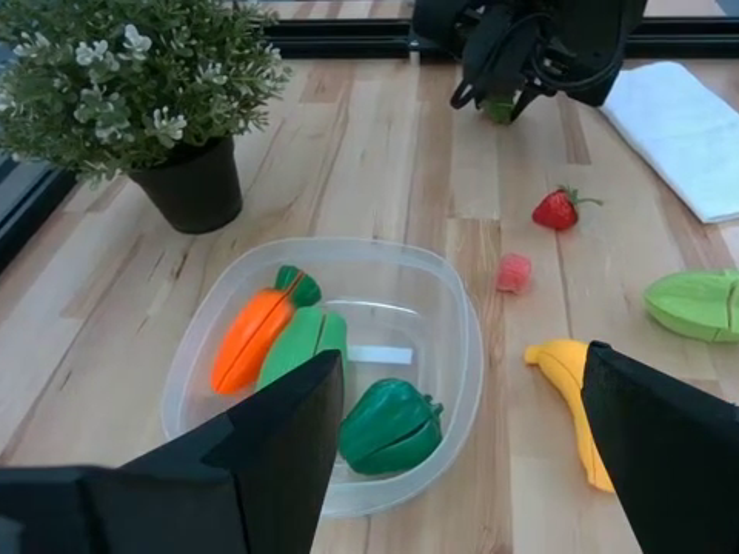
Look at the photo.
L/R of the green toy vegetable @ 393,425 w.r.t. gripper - Left.
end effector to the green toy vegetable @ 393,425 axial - 11.8cm.
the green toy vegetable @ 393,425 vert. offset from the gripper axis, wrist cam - Down: 10.1cm.
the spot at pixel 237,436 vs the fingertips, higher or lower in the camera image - Lower.
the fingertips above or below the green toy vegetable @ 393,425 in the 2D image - Above.
